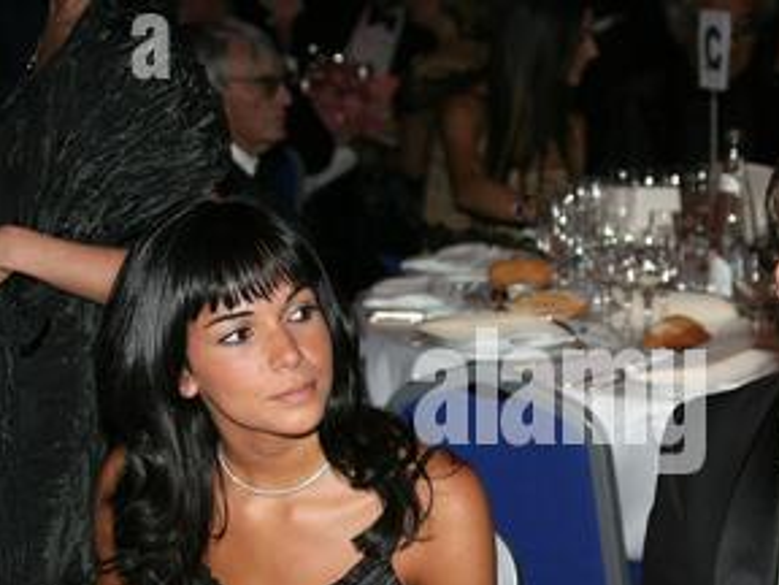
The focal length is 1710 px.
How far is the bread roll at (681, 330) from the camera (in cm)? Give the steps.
Edges: (644, 336), (711, 336)
True size: about 17.2 cm
Apparent size = 711 - 644 = 67 px
Depth = focal length * true size / apparent size = 1710 * 17.2 / 67 = 439.0 cm
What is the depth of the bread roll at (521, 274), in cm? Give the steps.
Edges: (487, 273), (555, 271)
True size: about 19.8 cm
Apparent size = sqrt((555 - 487)^2 + (273 - 271)^2) = 68 px
Depth = focal length * true size / apparent size = 1710 * 19.8 / 68 = 497.9 cm
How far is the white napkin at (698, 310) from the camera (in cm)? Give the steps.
Edges: (656, 299), (741, 323)
True size: about 24.4 cm
Apparent size = sqrt((741 - 656)^2 + (323 - 299)^2) = 88 px
Depth = focal length * true size / apparent size = 1710 * 24.4 / 88 = 474.1 cm
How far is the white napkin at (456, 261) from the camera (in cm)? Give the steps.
Edges: (400, 268), (511, 251)
True size: about 36.6 cm
Apparent size = sqrt((511 - 400)^2 + (268 - 251)^2) = 112 px
Depth = focal length * true size / apparent size = 1710 * 36.6 / 112 = 558.8 cm
